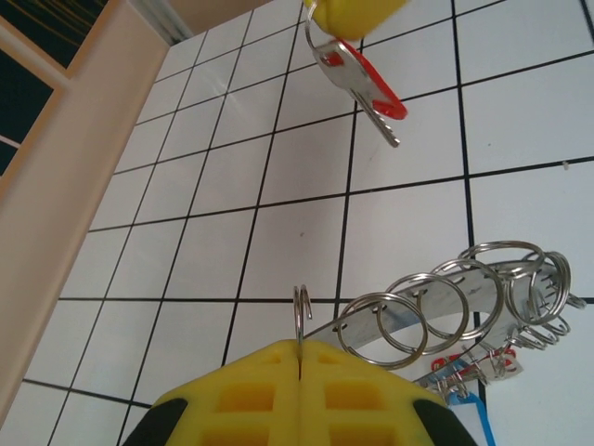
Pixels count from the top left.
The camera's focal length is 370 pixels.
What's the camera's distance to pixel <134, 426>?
Approximately 32.9 cm

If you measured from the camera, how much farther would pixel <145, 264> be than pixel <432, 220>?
Approximately 14.4 cm

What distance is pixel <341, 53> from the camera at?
Approximately 12.9 cm

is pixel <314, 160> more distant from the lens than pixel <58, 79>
No

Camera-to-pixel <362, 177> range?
Approximately 33.6 cm

